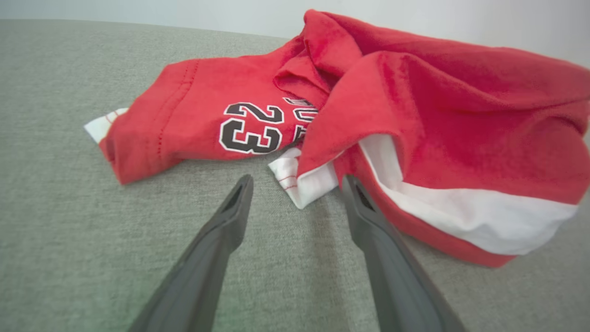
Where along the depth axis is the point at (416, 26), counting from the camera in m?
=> 0.507 meters
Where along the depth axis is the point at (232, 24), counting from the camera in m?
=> 0.420 meters
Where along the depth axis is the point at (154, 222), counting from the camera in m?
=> 0.099 meters
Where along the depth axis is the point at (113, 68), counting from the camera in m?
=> 0.166 meters
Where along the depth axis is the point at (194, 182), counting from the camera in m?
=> 0.114 meters
